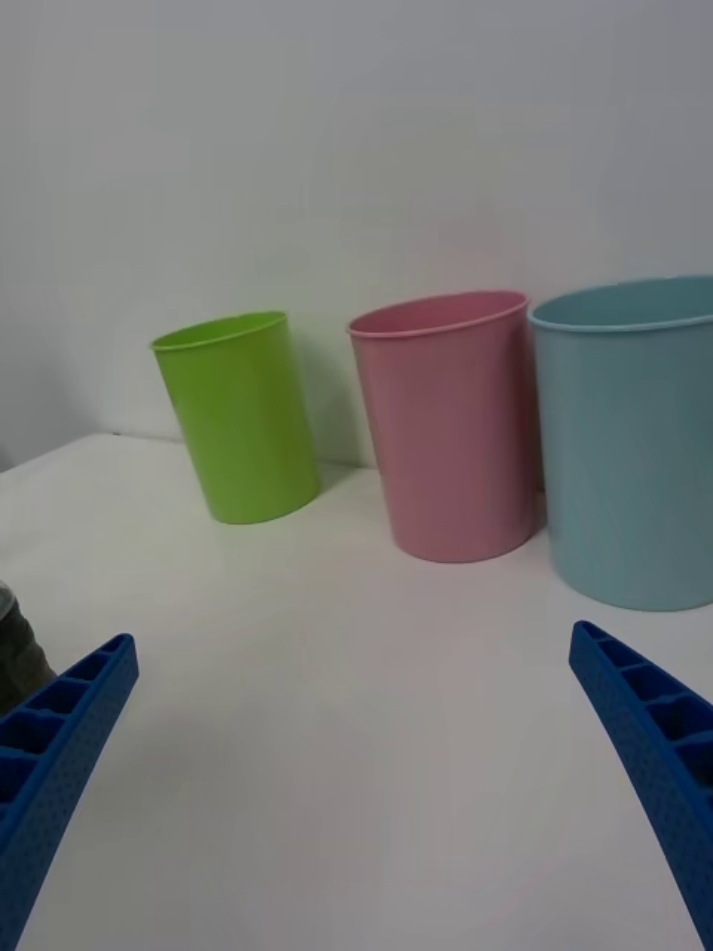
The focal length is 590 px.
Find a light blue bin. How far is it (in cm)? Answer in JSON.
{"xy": [627, 397], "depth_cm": 36.8}
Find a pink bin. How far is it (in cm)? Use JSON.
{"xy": [449, 407], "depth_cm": 47.9}
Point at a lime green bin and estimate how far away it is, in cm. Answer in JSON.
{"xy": [238, 404], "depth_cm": 63.7}
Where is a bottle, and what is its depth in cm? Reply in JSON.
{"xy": [23, 664], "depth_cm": 39.2}
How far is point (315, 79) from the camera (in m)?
0.596
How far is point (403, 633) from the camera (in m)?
0.471
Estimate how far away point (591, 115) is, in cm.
47.4
